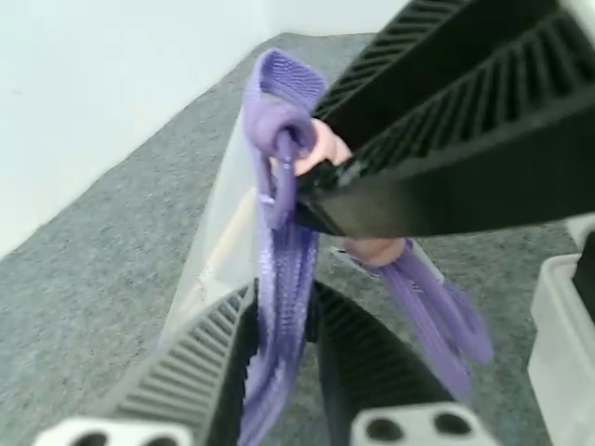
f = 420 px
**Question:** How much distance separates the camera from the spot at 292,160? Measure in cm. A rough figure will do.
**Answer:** 9

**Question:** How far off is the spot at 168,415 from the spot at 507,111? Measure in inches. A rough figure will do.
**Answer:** 3

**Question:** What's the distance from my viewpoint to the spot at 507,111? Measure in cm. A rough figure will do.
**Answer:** 6

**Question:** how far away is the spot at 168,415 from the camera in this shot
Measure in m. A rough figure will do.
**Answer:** 0.08

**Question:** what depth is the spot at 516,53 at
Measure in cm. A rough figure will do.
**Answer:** 7

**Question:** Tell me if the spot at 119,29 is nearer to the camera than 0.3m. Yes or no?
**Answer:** no

